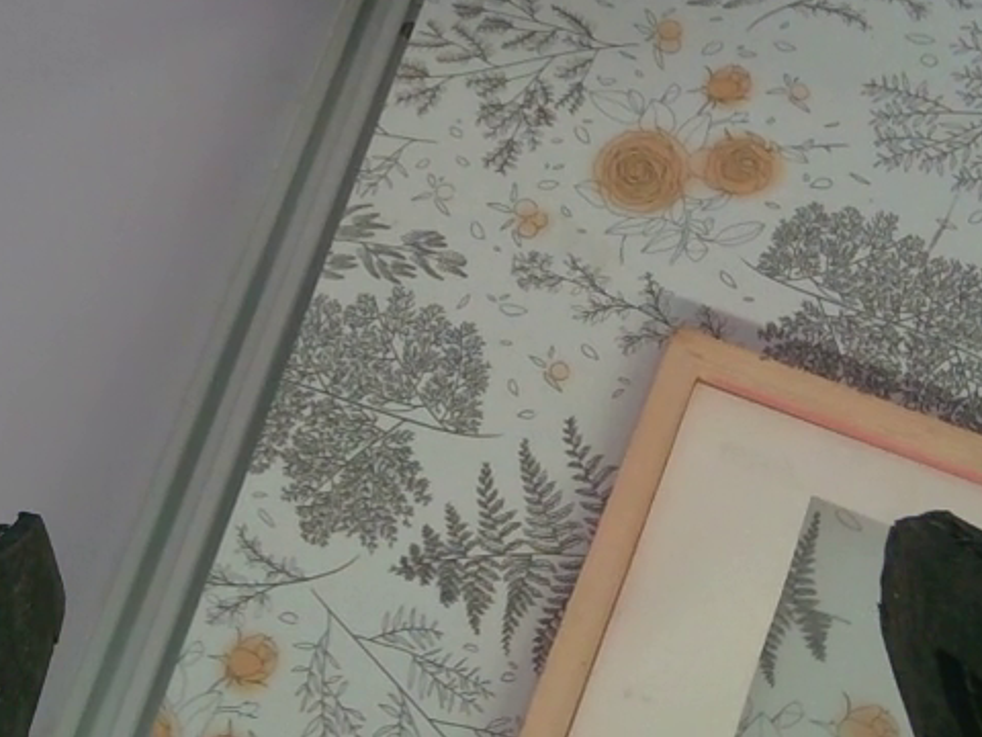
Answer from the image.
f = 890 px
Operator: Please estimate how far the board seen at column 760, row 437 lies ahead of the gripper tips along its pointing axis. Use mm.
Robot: 194 millimetres along the approach axis.
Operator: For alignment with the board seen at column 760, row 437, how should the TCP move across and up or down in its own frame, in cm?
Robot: Move 11.0 centimetres right and 12.9 centimetres down.
